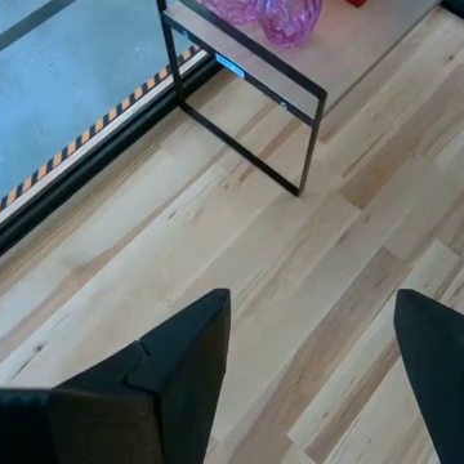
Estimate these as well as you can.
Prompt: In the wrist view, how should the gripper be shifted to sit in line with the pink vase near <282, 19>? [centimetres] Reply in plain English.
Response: To line the gripper up with the pink vase near <282, 19>, it should move 1.0 cm left and 11.0 cm up.

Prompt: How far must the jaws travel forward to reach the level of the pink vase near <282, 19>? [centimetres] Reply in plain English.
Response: In the pointing direction, the distance still to close between the jaws and the pink vase near <282, 19> is 32.5 cm.

